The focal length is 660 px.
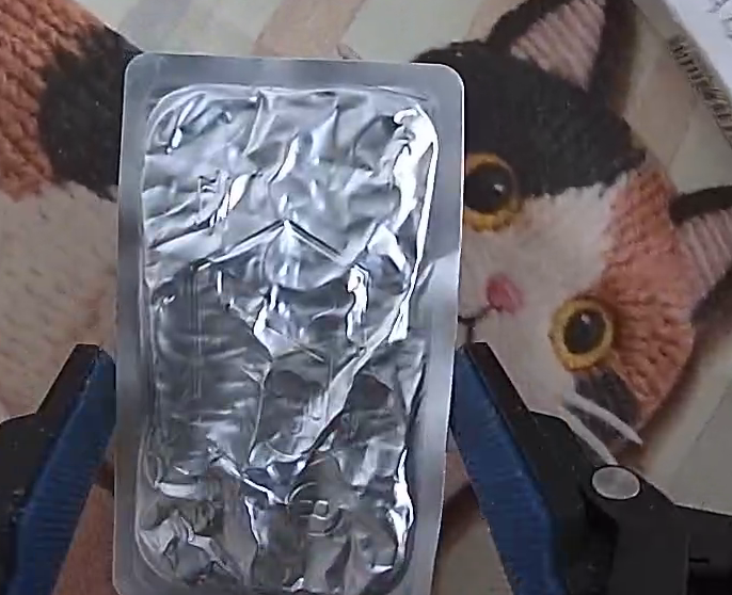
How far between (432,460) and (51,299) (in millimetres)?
84

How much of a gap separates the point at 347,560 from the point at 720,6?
14.8 centimetres

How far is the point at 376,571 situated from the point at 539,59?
113 millimetres

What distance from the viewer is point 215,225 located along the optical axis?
11.0 cm

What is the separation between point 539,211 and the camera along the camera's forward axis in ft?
0.46

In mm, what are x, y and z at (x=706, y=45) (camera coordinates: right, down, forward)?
(82, -55, 131)

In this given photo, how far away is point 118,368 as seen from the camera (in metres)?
0.12

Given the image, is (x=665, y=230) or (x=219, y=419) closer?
(x=219, y=419)

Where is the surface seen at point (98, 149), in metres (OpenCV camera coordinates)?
(-0.056, -0.030, 0.127)

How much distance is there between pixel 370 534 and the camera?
0.398 ft

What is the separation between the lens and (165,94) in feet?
0.36

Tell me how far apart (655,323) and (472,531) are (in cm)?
6.3

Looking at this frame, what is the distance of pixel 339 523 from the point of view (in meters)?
0.12

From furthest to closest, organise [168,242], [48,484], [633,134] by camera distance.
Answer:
[633,134] > [168,242] > [48,484]

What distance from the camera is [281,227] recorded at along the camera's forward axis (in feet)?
0.37

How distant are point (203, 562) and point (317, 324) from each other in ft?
0.17

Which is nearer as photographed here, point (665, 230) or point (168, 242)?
point (168, 242)

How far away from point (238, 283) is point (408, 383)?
0.04 meters

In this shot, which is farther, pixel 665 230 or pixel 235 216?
pixel 665 230

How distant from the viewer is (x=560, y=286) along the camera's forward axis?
0.14 m

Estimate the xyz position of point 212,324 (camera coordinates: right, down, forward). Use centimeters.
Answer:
(-2.6, 0.5, 11.3)

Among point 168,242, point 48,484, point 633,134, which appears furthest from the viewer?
point 633,134

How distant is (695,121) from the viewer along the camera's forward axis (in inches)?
5.62
